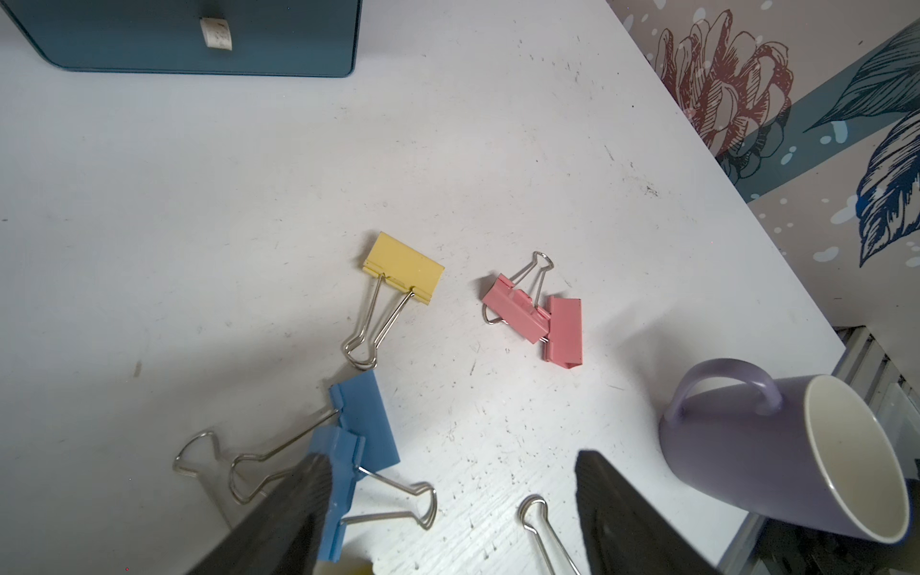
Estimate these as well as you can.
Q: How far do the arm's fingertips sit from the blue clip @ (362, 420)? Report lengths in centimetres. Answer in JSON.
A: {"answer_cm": 10.5}
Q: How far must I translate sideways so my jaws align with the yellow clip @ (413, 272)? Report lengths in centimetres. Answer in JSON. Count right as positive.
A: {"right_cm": -2.8}
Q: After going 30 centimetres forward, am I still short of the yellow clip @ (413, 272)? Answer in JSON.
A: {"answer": false}
